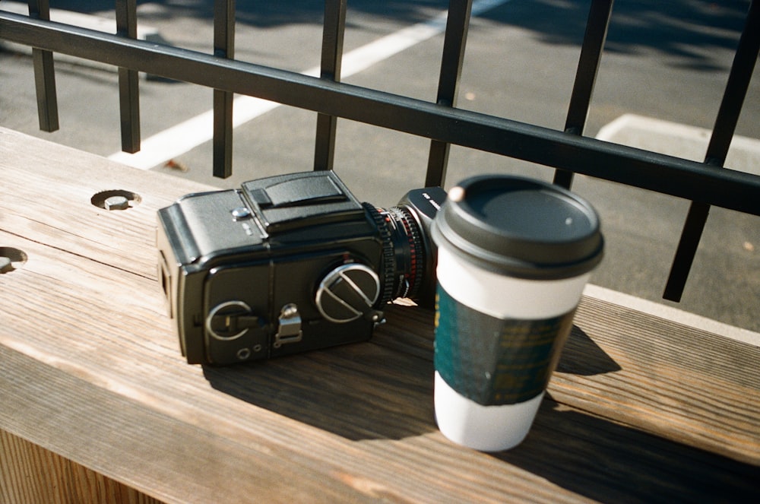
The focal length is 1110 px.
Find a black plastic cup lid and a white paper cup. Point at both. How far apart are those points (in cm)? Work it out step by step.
Black plastic cup lid: at (519, 228), depth ≈ 59.1 cm
White paper cup: at (504, 301), depth ≈ 59.0 cm
Gap across the image ≈ 4.0 cm
Depth gap = 59.1 - 59.0 = 0.1 cm
Straight-line distance = √(gap across the image² + depth gap²) = √(4.0² + 0.1²) = 4.0 cm
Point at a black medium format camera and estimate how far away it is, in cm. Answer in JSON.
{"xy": [289, 264], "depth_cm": 66.8}
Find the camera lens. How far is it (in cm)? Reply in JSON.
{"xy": [400, 252], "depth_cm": 73.6}
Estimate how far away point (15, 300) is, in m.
0.739
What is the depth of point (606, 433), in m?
0.678
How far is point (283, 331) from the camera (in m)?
0.688
